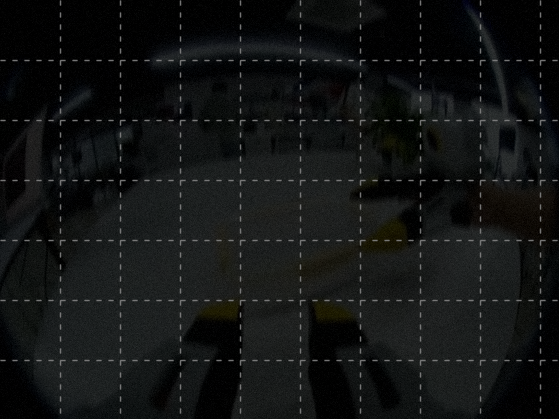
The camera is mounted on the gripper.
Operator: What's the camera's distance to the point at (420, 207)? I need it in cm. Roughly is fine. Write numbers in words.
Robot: fourteen centimetres
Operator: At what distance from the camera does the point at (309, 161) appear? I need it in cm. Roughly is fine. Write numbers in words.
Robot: eighty-one centimetres
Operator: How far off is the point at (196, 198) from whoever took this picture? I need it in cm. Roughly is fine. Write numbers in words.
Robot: forty-eight centimetres
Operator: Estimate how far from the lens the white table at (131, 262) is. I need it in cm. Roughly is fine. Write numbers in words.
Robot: twenty-five centimetres
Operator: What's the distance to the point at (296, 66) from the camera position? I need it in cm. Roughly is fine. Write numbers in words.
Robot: four hundred twenty-six centimetres
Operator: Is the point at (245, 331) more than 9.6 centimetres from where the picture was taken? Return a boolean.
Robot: true
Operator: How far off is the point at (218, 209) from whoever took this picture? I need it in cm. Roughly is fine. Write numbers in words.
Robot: forty-one centimetres
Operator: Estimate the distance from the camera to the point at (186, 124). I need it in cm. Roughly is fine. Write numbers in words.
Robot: three hundred forty-two centimetres
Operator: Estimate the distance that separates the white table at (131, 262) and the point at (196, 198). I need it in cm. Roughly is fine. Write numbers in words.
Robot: twenty-seven centimetres
